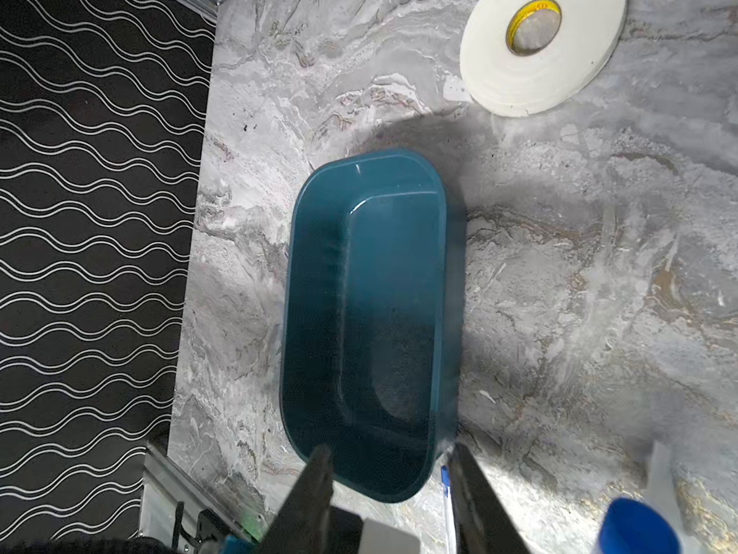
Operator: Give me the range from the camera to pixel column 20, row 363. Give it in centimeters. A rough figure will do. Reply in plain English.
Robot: The distance from the camera to pixel column 20, row 363 is 53 cm.
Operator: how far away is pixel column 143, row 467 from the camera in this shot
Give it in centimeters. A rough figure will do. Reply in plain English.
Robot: Pixel column 143, row 467 has a depth from the camera of 67 cm.
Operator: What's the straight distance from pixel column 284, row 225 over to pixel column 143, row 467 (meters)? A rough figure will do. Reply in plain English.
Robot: The real-world distance between pixel column 284, row 225 and pixel column 143, row 467 is approximately 0.50 m.
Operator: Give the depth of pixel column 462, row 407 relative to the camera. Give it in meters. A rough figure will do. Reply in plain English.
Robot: Pixel column 462, row 407 lies at roughly 0.30 m from the camera.
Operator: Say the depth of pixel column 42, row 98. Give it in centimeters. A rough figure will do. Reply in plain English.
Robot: The distance between the lens and pixel column 42, row 98 is 52 cm.
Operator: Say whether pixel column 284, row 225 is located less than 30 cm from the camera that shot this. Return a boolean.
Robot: False
